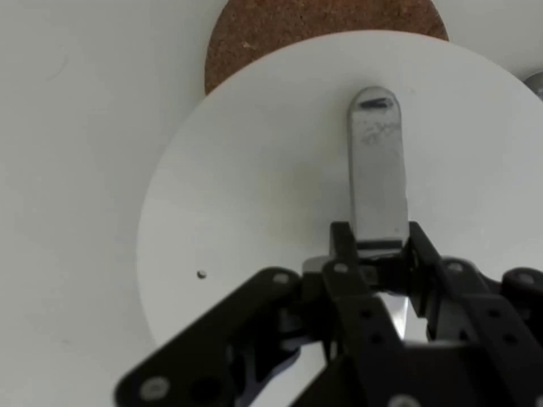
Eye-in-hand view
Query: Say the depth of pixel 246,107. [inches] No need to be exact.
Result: The camera is 7 inches from pixel 246,107.
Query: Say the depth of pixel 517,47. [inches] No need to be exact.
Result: The camera is 12 inches from pixel 517,47.
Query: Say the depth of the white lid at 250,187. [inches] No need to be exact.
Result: The camera is 7 inches from the white lid at 250,187.
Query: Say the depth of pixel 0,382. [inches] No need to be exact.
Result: The camera is 15 inches from pixel 0,382.
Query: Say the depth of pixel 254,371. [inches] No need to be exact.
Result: The camera is 4 inches from pixel 254,371.
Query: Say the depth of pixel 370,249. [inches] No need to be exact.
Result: The camera is 6 inches from pixel 370,249.
